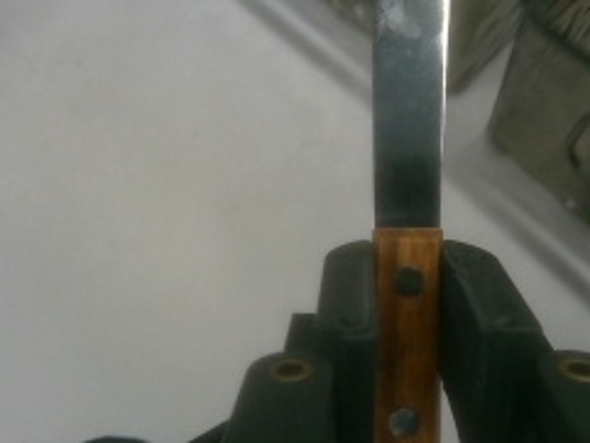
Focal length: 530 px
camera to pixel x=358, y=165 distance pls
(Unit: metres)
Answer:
0.22 metres
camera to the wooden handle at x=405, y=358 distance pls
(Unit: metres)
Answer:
0.08 metres
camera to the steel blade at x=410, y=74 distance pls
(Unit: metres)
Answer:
0.09 metres
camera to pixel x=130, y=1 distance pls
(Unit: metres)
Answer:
0.27 metres
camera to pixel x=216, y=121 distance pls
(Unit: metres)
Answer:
0.24 metres
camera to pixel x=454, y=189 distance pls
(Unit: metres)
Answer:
0.21 metres
